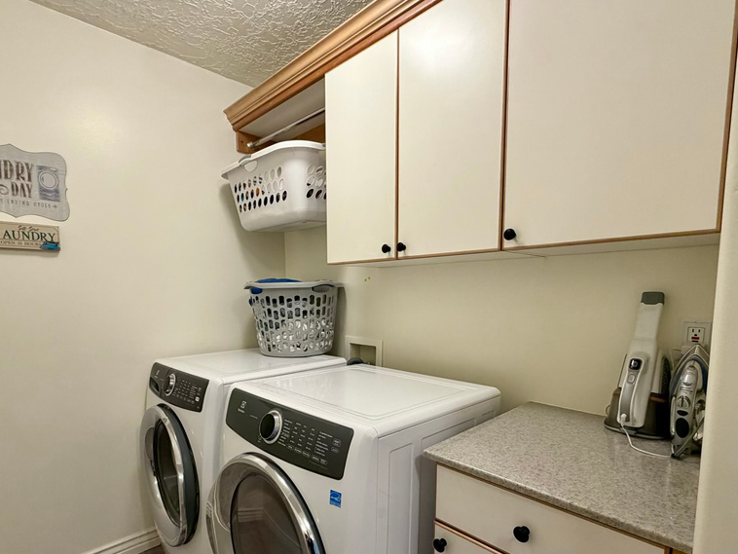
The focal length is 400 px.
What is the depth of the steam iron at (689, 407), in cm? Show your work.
Edges: (692, 346), (683, 455)
Physical span across the line of sight ≈ 26.0 cm
Span in the image = √((692 − 683)² + (455 − 346)²) = 109 px
Distance = focal length × physical span ÷ span in the image = 400 × 26.0 ÷ 109 = 95.4 cm
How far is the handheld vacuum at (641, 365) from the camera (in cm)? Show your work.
Edges: (643, 291), (636, 437)
Physical span across the line of sight ≈ 39.7 cm
Span in the image = √((643 − 636)² + (437 − 291)²) = 146 px
Distance = focal length × physical span ÷ span in the image = 400 × 39.7 ÷ 146 = 108.8 cm
